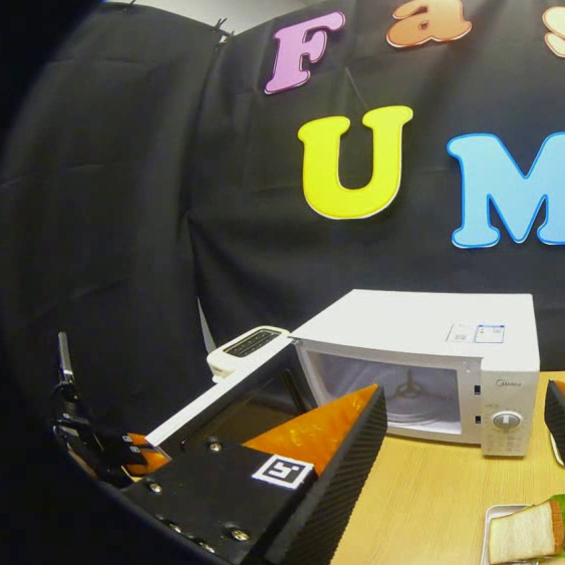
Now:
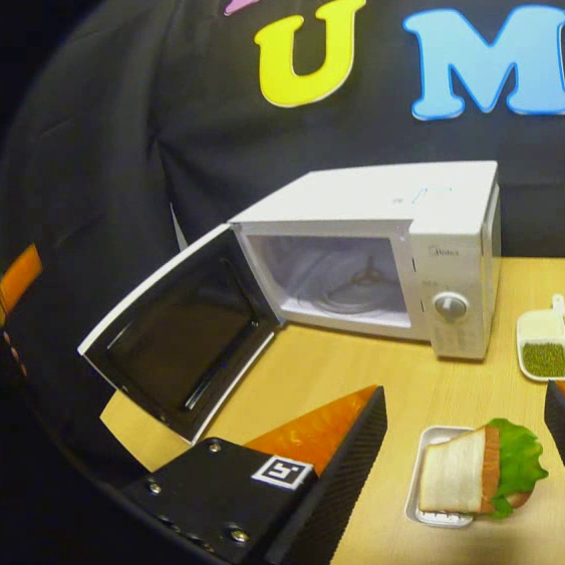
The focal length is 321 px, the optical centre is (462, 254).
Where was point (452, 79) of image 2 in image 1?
[489, 210]
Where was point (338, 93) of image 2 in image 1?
[383, 212]
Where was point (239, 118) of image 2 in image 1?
[279, 216]
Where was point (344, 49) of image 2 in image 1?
[392, 167]
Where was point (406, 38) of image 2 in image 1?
[449, 161]
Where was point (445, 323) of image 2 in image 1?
[499, 432]
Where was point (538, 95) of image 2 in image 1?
out of view
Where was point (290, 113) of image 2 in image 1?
[333, 222]
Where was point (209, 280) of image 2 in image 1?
[267, 386]
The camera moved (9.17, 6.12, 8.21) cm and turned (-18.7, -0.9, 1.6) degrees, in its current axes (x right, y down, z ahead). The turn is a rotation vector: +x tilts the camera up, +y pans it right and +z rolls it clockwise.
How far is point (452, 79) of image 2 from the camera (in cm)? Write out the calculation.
Same point in image 1: (489, 210)
Lens distortion: too large to triangulate
Estimated depth ~ 57.6 cm
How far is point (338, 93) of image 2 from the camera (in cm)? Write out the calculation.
Same point in image 1: (383, 212)
Lens distortion: too large to triangulate
Estimated depth ~ 59.5 cm
